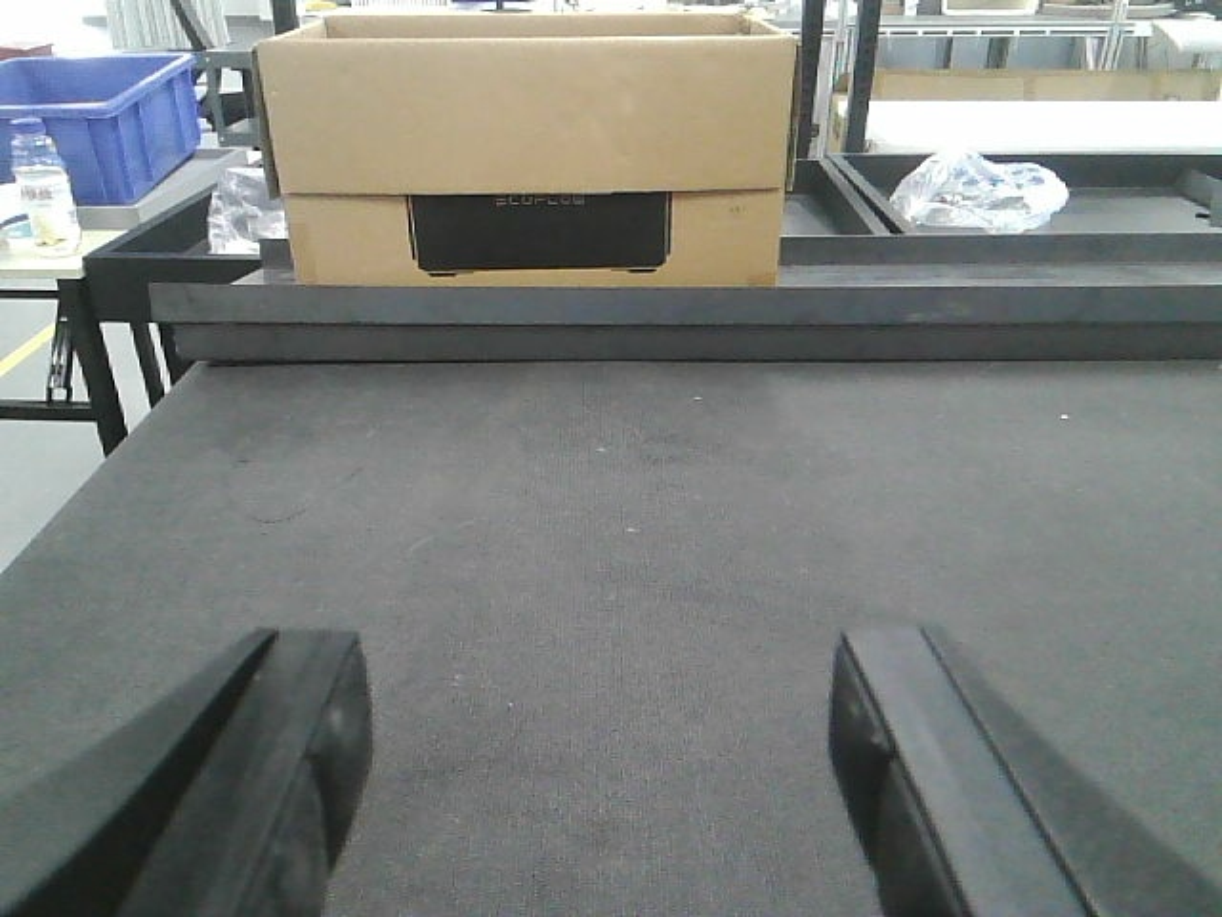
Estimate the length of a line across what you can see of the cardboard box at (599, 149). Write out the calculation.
True span ≈ 46.8 cm
Opposite edges: (264, 149), (787, 149)
Span in pixels = 787 − 264 = 523 px
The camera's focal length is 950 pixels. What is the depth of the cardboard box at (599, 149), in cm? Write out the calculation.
Distance = focal length × true span / span in pixels = 950 × 46.8 / 523 = 85.0 cm
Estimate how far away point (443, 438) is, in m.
0.797
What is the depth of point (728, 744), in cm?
49.9
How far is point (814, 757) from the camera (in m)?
0.490
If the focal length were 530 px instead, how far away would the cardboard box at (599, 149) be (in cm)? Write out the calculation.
Distance = focal length × true span / span in pixels = 530 × 46.8 / 523 = 47.4 cm
